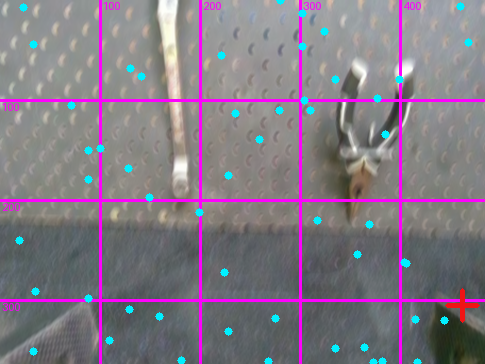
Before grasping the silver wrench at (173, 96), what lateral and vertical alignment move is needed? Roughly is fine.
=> 9 centimeters to the left and 1 centimeter up
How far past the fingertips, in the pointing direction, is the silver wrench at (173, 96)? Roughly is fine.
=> 24 centimeters
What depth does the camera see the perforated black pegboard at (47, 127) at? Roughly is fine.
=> 33 centimeters
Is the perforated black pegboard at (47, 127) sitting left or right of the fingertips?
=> left
